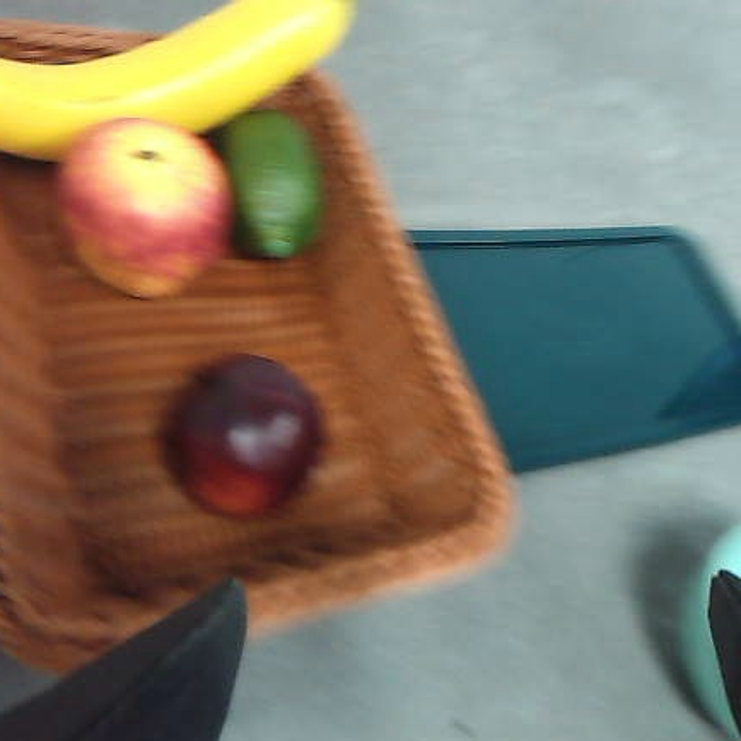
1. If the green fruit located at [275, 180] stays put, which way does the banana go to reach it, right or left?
right
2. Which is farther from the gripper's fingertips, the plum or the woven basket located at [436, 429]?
the woven basket
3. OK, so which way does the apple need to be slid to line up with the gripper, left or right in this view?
right
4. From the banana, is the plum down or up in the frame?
down
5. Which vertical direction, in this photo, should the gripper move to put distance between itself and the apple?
down
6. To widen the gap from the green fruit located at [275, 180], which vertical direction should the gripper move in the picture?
down
